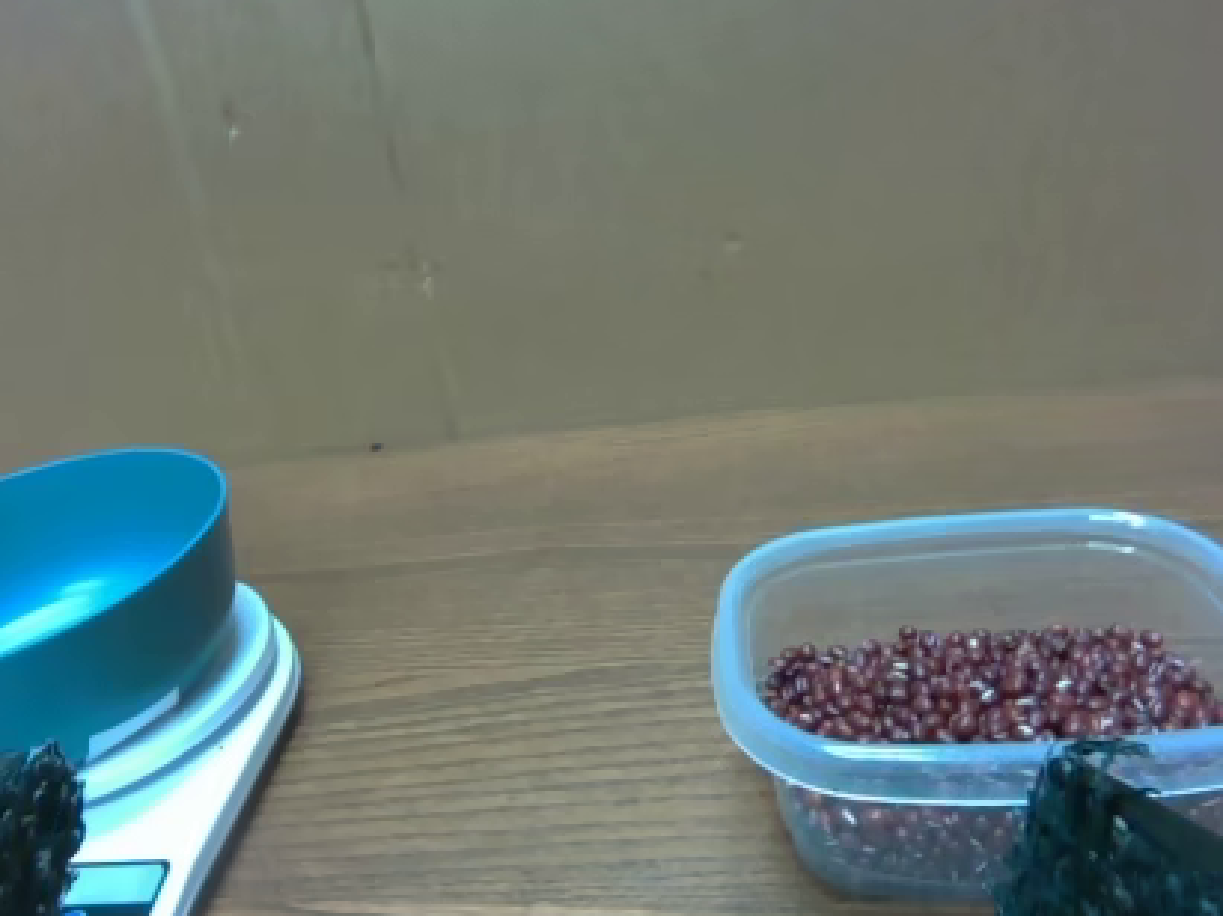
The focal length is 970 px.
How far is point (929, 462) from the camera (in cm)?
52.6
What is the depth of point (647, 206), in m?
0.570
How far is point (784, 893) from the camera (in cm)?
29.7
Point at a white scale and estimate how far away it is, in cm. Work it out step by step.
Location: (180, 765)
Endpoints: (90, 761), (229, 829)
Span in the image = sqrt((229 - 90)**2 + (829 - 761)**2) = 155 px
Physical span ~ 5.7 cm
Depth = focal length * physical span / span in the image = 970 * 5.7 / 155 = 35.7 cm
